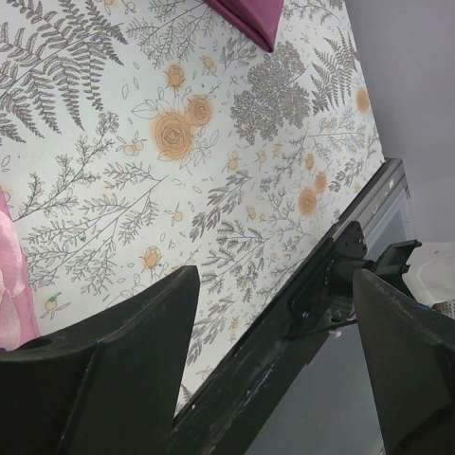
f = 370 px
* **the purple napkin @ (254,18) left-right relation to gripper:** left
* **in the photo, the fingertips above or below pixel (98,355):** above
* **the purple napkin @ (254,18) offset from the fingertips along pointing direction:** 35 centimetres
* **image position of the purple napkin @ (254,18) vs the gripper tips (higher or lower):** higher
